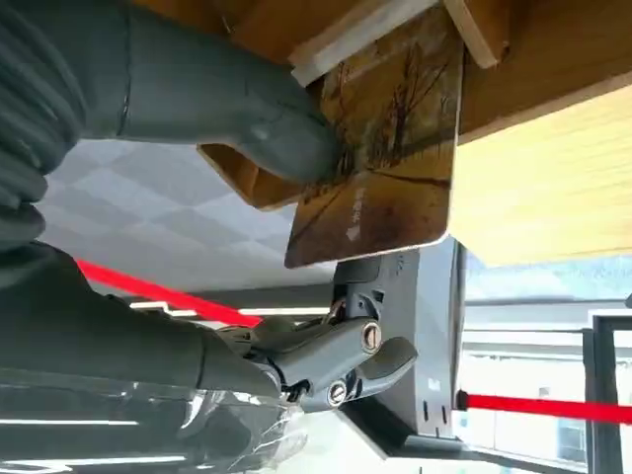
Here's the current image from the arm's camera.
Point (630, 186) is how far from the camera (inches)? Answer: about 13.0 inches
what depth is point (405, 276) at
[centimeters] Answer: about 123.9 centimeters
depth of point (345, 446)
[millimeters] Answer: about 2775 millimeters
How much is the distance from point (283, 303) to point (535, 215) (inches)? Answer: about 137.3 inches
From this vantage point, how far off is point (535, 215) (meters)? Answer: about 0.402 meters
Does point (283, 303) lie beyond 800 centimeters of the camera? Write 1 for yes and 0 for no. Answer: 0
